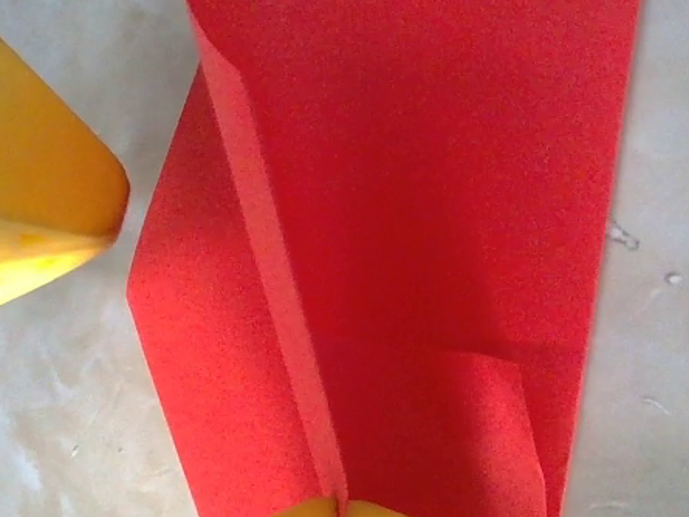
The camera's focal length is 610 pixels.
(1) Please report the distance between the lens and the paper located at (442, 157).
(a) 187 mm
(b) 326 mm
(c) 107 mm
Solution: (c) 107 mm
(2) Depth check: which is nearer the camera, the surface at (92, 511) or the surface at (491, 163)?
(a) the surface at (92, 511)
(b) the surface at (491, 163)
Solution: (b) the surface at (491, 163)
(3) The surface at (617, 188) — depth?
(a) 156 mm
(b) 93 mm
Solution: (b) 93 mm
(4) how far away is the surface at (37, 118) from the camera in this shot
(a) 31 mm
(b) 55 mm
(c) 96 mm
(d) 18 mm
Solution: (c) 96 mm
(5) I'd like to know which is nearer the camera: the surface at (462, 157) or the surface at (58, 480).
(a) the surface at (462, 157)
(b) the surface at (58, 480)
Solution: (a) the surface at (462, 157)
